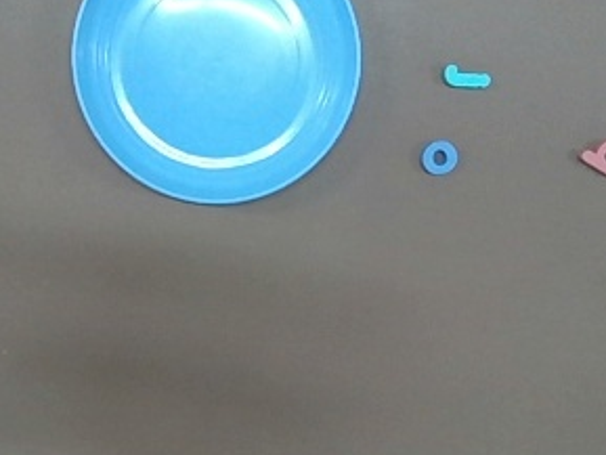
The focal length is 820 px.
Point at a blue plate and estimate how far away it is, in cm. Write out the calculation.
Pixel: (214, 32)
Opposite edges: (72, 57), (359, 57)
Span in pixels = 359 - 72 = 287 px
Actual span: about 19.6 cm
Distance from the camera = focal length * actual span / span in pixels = 820 * 19.6 / 287 = 56.0 cm
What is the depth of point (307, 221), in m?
0.599
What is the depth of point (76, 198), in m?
0.594
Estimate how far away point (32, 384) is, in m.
0.619
